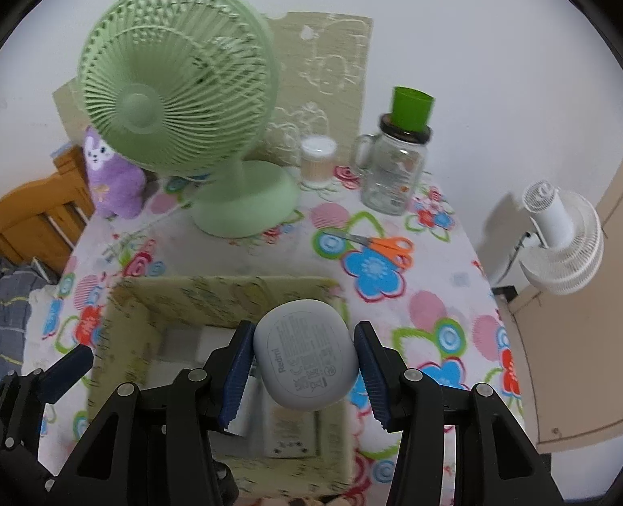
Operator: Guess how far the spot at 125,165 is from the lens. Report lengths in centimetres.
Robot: 31.1 cm
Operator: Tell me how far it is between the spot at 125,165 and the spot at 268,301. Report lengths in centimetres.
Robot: 35.2 cm
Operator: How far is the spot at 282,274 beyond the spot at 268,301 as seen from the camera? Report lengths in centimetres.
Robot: 10.5 cm
